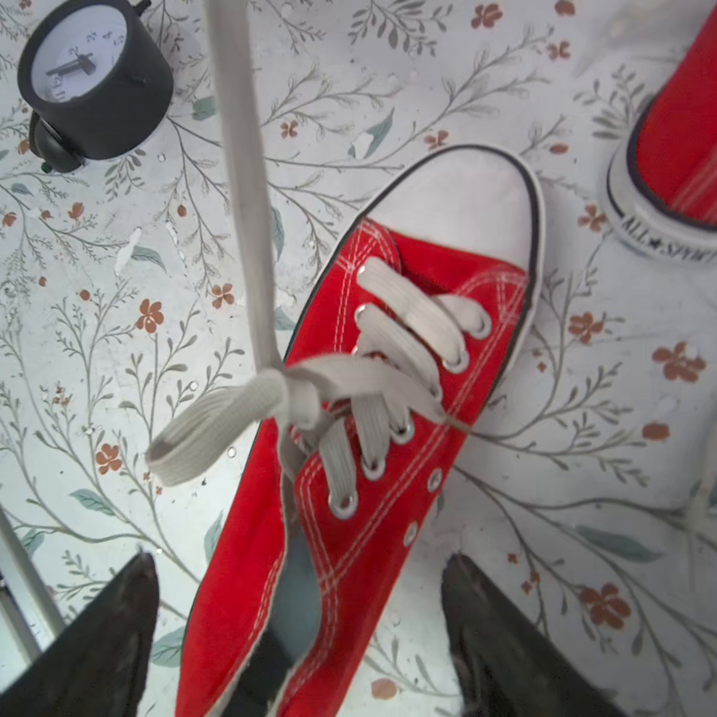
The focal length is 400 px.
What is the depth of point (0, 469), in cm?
23.7
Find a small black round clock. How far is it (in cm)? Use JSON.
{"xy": [97, 80], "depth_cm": 23.9}
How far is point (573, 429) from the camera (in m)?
0.170
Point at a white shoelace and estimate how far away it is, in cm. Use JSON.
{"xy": [391, 389], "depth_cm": 13.1}
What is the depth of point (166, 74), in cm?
26.6
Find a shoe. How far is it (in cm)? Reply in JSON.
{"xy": [411, 330], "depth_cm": 15.2}
